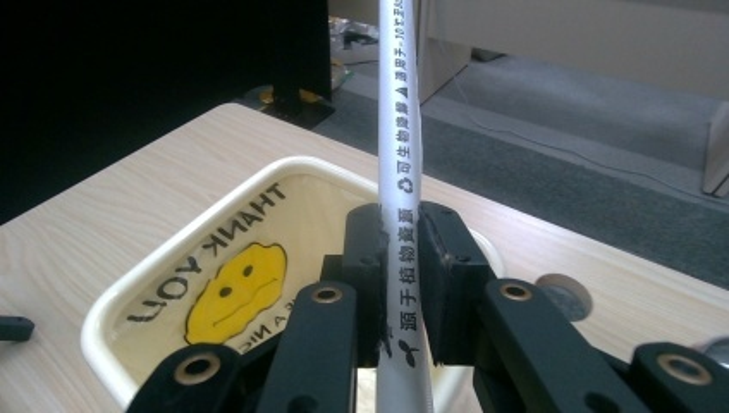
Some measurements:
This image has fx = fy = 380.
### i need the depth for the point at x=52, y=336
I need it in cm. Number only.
32.6

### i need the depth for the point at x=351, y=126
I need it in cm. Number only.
164.9

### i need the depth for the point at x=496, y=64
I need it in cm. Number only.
204.7

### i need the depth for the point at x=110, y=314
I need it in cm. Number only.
17.7

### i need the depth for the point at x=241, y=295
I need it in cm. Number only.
25.7

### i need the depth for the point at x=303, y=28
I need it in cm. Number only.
141.9

